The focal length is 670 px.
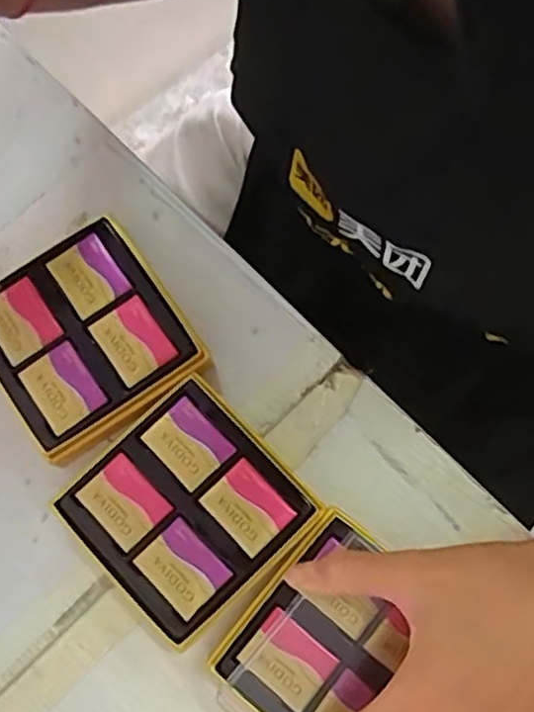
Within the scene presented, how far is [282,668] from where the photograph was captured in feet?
1.006

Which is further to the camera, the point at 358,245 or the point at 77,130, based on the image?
the point at 77,130

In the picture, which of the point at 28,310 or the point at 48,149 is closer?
the point at 28,310

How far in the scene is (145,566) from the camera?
31.5cm

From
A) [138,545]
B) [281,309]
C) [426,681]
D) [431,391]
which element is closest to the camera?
[426,681]

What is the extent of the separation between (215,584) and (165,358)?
0.114m

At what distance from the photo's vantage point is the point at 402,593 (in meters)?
0.269

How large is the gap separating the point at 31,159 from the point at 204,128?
0.230 meters

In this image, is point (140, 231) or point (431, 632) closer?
point (431, 632)

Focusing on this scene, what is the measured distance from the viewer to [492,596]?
0.850ft

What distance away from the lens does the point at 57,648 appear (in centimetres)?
33.2

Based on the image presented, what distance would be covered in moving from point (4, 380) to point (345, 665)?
21.7cm

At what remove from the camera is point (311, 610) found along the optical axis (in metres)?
0.314

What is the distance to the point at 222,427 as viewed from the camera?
33.5 centimetres

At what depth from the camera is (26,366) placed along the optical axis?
33.9 centimetres

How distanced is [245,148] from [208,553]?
0.389 meters

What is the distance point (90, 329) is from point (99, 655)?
165 millimetres

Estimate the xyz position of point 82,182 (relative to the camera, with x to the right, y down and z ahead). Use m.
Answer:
(-0.108, -0.102, 0.400)

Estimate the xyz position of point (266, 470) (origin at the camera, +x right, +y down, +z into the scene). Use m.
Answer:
(0.000, 0.057, 0.329)

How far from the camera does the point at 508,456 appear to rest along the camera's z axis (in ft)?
1.687

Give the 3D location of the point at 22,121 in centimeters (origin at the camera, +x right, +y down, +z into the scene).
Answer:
(-14.5, -13.9, 40.6)

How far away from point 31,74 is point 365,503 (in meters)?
0.319

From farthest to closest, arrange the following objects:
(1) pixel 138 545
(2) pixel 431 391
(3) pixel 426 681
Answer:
(2) pixel 431 391 > (1) pixel 138 545 > (3) pixel 426 681
